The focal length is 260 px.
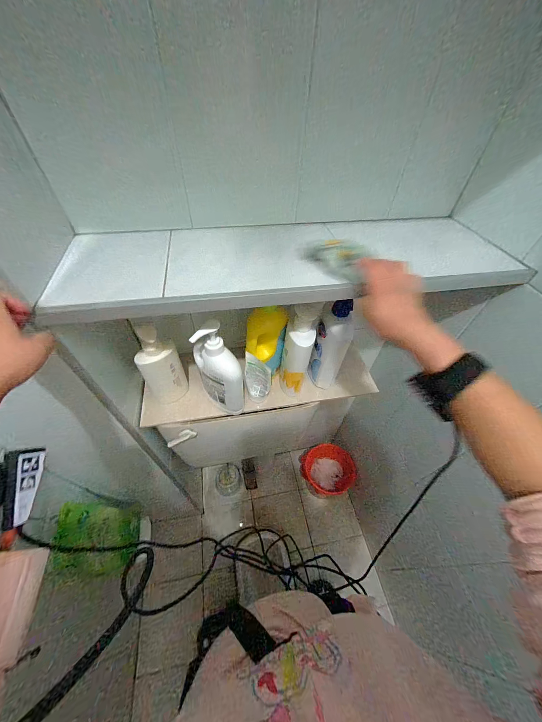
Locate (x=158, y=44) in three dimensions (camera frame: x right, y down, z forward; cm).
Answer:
(-19.2, -54.1, 44.0)

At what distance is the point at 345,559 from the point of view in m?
1.19

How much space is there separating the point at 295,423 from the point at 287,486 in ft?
1.09

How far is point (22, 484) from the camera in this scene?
243mm

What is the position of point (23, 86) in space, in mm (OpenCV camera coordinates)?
(-332, -368, 345)

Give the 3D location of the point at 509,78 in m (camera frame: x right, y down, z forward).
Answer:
(0.378, -0.448, 0.408)

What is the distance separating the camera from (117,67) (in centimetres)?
42.9

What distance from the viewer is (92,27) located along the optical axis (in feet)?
1.26

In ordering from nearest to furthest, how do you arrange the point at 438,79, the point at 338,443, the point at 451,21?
the point at 451,21
the point at 438,79
the point at 338,443

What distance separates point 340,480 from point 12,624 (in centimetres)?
120.2

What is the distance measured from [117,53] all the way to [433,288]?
2.393 ft

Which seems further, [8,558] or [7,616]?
[8,558]

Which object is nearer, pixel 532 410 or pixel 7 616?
pixel 532 410

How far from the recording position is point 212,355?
0.48m

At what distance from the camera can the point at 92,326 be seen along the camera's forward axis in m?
0.40

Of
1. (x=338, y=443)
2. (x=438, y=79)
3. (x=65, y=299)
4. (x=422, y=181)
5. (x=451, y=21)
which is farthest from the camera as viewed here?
(x=338, y=443)

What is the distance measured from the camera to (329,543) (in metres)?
1.24

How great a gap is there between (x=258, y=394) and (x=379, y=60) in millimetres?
709

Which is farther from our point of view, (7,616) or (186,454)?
(186,454)

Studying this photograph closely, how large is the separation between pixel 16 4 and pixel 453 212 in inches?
30.12

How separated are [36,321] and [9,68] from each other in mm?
325

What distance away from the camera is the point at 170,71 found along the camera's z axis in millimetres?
468

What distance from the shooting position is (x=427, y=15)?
42.5 centimetres
